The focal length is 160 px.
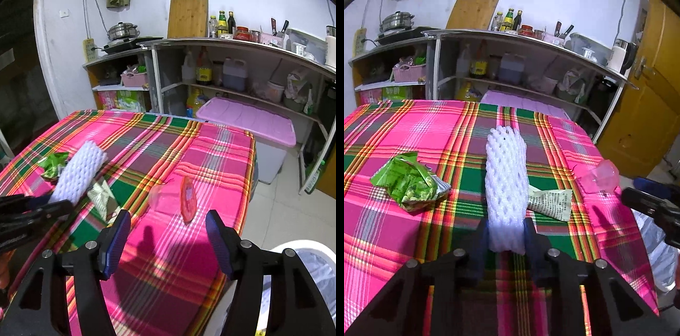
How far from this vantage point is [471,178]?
0.550 ft

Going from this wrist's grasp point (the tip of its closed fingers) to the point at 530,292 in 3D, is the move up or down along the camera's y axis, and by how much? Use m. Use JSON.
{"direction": "down", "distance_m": 0.051}

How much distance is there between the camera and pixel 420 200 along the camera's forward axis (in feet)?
0.352

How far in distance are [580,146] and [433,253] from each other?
0.940 ft

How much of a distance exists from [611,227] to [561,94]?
1.043m

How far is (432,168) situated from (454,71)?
1044 mm

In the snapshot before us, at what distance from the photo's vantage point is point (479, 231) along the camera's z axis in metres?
0.096

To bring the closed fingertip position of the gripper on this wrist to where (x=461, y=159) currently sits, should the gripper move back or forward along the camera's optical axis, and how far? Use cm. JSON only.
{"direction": "forward", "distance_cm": 5.7}

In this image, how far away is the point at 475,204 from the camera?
0.478 feet

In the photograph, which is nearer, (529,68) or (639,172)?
(529,68)

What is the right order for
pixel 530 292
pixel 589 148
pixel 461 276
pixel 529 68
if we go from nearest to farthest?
1. pixel 461 276
2. pixel 530 292
3. pixel 589 148
4. pixel 529 68

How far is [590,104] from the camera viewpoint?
40.62 inches

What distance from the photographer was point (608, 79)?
0.956 metres

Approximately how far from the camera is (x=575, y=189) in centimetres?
19.0

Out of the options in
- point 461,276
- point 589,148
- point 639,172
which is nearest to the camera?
point 461,276

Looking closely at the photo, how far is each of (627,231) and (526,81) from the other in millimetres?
1065

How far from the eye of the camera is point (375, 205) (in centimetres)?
11.2

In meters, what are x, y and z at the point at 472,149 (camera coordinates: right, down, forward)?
(-0.051, -0.025, 0.203)

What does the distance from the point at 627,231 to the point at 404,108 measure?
1.442ft

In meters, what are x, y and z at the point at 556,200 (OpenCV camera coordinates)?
(0.044, 0.032, 0.151)

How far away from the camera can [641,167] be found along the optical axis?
1137 mm

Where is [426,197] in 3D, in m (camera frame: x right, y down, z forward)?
(-0.068, 0.023, 0.112)

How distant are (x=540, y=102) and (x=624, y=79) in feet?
1.930

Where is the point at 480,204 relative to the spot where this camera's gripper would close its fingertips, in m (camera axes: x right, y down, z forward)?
(-0.026, -0.011, 0.020)

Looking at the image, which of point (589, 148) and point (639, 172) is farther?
point (639, 172)

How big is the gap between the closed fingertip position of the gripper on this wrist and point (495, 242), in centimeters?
2.8
